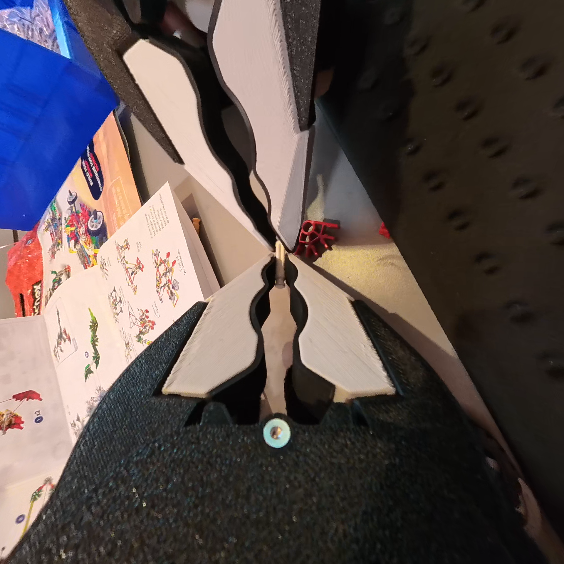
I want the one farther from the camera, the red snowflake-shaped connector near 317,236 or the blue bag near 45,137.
The blue bag
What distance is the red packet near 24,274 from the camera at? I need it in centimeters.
36.2 cm
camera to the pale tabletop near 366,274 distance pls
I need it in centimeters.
14.0 cm
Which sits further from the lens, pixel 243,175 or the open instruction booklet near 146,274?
The open instruction booklet near 146,274
